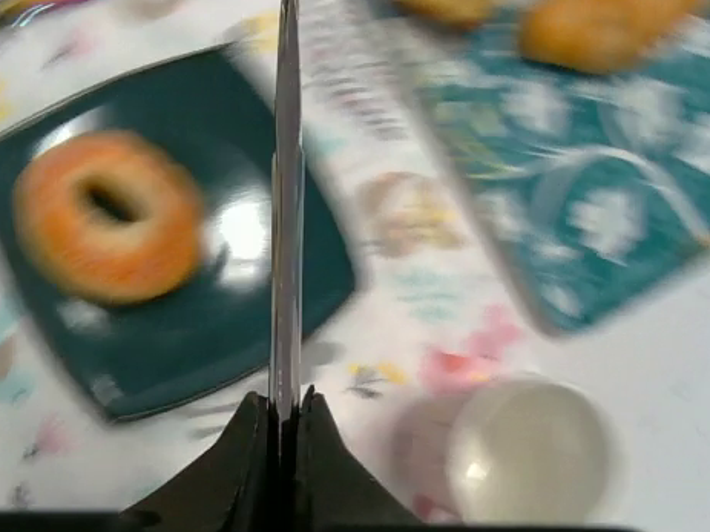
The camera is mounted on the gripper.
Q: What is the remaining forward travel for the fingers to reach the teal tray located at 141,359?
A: 120 mm
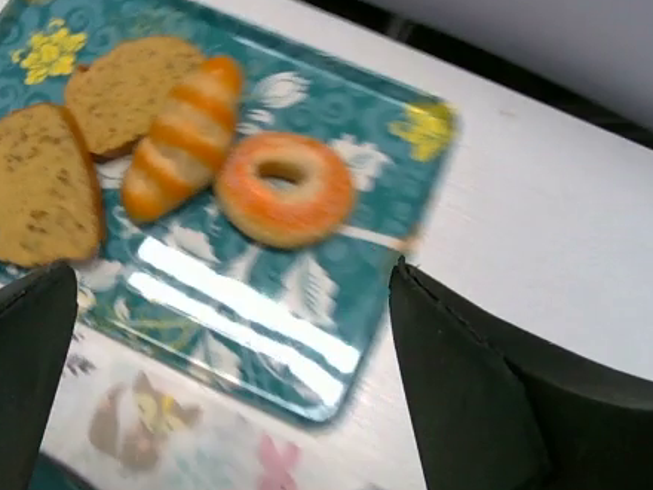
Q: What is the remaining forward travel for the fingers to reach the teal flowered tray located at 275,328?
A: 112 mm
